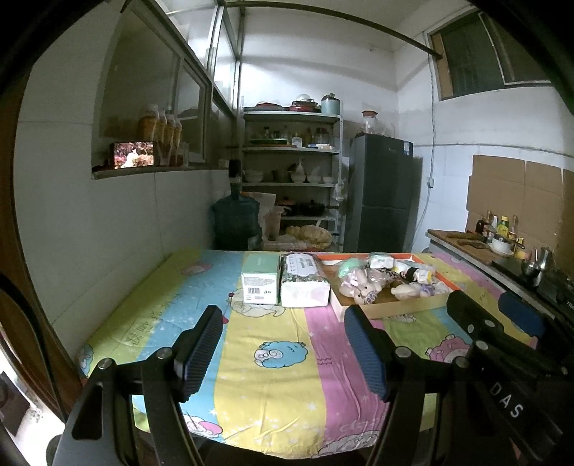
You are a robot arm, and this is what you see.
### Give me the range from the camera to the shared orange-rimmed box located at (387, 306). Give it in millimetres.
341

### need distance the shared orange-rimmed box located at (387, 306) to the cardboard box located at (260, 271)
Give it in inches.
9.1

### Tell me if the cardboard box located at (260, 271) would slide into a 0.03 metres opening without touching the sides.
No.

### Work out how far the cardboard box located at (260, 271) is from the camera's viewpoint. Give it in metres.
0.383

